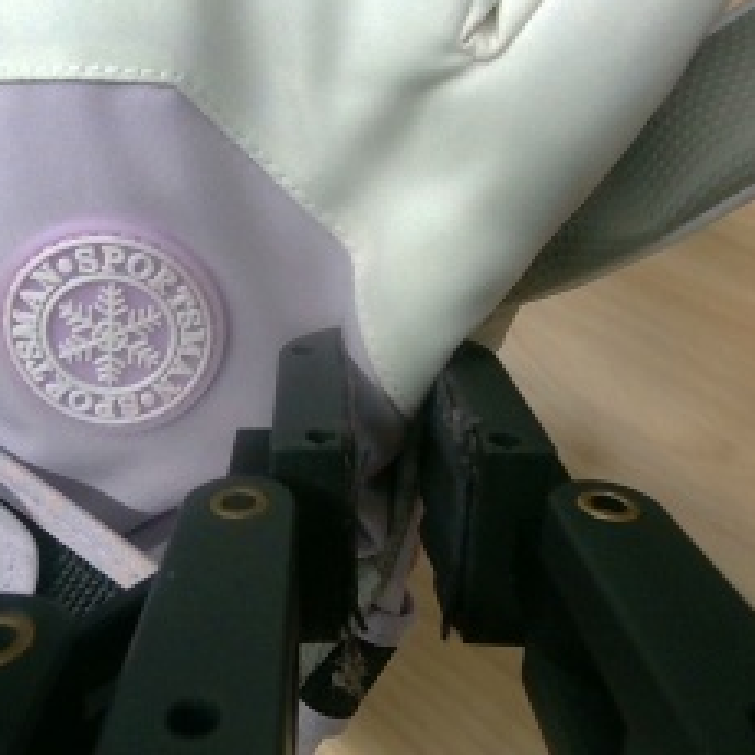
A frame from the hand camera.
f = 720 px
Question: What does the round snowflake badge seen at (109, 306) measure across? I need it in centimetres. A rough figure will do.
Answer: 3

